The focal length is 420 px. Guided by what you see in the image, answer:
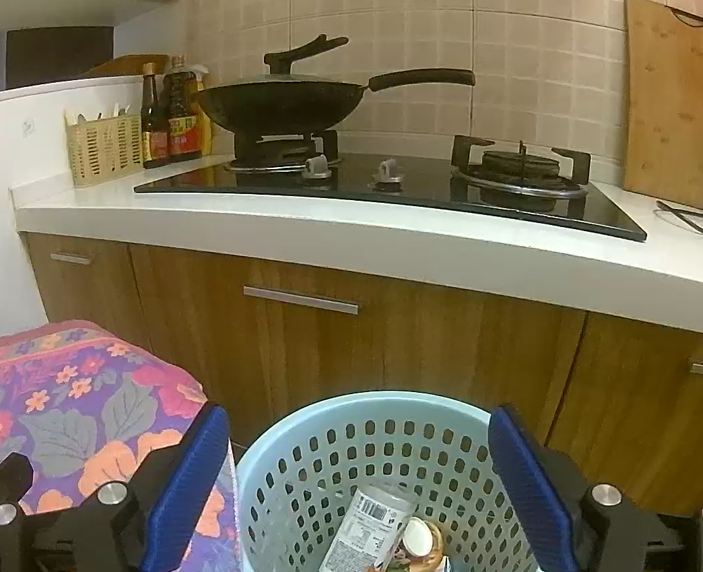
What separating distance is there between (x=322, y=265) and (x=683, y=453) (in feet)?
1.61

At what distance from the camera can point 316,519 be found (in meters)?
0.42

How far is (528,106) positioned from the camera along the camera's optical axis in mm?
787

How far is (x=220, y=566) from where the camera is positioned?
20.5 centimetres

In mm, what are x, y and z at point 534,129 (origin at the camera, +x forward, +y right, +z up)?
(802, 398, 346)

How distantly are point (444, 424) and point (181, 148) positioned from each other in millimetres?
938

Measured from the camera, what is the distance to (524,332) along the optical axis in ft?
1.26

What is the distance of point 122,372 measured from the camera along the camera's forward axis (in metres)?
0.34

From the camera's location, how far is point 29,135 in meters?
0.65

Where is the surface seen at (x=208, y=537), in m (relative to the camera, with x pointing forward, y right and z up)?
(0.213, -0.091, -0.155)

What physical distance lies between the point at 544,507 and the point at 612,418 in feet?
1.34

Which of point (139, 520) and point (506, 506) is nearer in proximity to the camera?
point (139, 520)

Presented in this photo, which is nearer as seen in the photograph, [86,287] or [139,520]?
[139,520]

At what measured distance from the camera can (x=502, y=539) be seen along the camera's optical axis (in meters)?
0.33

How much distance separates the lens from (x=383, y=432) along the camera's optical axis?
416 mm

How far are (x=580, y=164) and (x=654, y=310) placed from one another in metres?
0.35

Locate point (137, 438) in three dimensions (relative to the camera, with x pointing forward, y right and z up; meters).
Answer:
(0.268, -0.162, -0.112)

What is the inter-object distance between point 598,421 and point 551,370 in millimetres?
93

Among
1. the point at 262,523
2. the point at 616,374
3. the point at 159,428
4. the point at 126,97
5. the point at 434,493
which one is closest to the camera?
the point at 159,428

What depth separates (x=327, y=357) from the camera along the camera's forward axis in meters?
0.49

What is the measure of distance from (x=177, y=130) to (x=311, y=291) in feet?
2.47

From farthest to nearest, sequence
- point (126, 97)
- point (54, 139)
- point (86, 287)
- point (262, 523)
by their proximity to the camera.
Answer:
1. point (126, 97)
2. point (54, 139)
3. point (86, 287)
4. point (262, 523)
